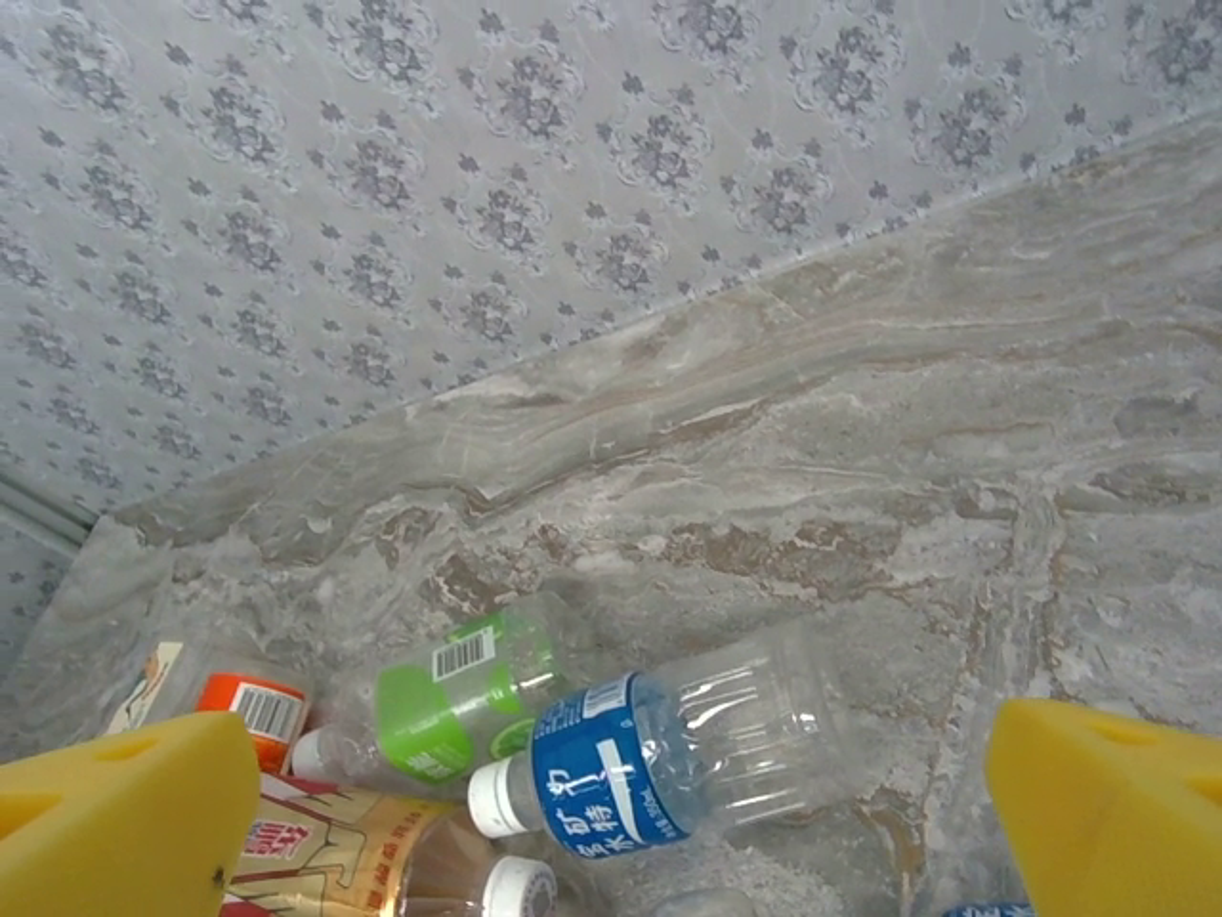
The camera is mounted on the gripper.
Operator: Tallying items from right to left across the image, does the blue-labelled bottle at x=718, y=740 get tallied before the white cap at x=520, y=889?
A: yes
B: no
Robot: A
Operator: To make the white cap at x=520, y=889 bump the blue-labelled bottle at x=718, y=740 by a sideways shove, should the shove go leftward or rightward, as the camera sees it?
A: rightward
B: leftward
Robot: A
